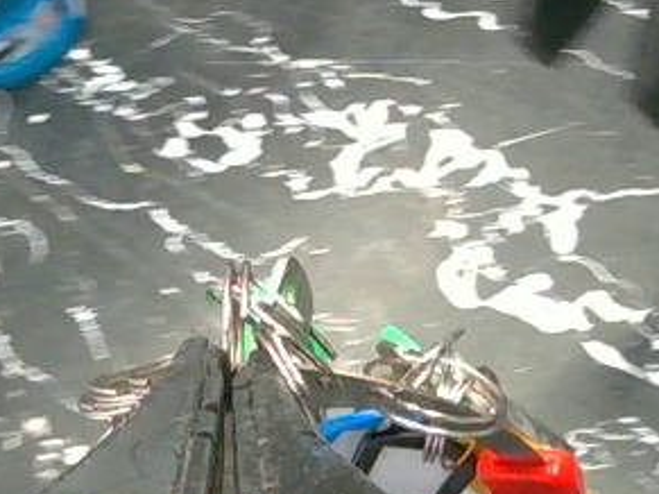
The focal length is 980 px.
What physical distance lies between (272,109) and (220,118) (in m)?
0.023

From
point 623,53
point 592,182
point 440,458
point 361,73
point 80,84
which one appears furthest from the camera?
point 80,84

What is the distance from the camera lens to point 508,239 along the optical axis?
344 mm

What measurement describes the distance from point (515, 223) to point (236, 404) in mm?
244

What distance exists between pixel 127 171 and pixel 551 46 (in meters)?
0.234

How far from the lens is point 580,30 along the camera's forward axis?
0.207m

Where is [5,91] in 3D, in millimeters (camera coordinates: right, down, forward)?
(-150, -72, 441)

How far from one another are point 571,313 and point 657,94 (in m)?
0.163

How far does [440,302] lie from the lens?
0.338 meters

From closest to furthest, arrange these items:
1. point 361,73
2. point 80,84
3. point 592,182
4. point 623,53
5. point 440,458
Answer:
point 440,458 → point 592,182 → point 623,53 → point 361,73 → point 80,84

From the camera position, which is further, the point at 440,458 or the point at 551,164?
the point at 551,164

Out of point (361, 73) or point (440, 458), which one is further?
point (361, 73)

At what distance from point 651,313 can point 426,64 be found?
13.2 centimetres

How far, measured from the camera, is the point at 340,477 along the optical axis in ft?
0.296

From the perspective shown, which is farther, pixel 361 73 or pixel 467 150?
pixel 361 73

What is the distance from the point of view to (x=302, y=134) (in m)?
0.387

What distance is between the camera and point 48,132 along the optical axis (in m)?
0.422

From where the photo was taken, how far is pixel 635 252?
1.084ft

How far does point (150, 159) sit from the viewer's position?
0.400 m

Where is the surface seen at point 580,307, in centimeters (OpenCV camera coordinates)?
(8.1, 1.9, 32.5)

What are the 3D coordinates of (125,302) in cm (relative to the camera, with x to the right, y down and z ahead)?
(-7.8, 2.1, 36.9)

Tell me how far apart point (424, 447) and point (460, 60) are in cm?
24.3

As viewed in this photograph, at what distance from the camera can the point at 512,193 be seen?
351 mm
